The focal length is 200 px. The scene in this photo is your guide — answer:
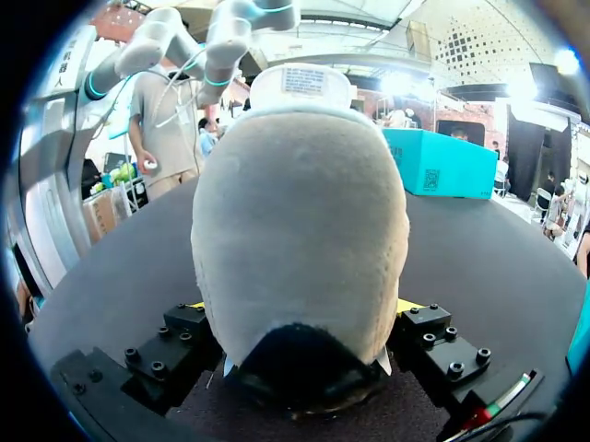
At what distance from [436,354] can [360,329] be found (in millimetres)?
32

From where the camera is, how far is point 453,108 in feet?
11.835

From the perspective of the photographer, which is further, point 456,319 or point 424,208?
point 424,208

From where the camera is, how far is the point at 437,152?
0.316 meters

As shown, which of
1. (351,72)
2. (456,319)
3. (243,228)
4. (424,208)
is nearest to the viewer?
(243,228)

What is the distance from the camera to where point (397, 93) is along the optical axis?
12.966 ft

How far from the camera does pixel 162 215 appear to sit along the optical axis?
301mm

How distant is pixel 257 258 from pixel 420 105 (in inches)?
234.79

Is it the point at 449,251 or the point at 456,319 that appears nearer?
the point at 456,319

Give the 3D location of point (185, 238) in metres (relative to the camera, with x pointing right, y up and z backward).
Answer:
(-0.164, -0.017, -0.222)

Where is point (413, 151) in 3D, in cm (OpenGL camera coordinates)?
(22.3, 16.0, -34.8)

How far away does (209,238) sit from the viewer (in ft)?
0.161

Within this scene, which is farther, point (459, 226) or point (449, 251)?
point (459, 226)

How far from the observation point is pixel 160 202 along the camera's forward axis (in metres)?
0.375

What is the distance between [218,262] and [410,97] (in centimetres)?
594.1

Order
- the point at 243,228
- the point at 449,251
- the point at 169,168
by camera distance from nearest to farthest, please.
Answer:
the point at 243,228, the point at 449,251, the point at 169,168

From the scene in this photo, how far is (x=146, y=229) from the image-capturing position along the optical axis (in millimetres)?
247

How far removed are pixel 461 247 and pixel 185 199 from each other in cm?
51.7

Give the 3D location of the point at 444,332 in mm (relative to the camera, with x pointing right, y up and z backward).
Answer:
(56, -44, -56)

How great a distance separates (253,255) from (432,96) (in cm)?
625.0

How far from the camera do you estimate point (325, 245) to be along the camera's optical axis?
4.8cm

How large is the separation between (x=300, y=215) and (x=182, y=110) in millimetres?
1073

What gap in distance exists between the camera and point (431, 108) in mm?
3848
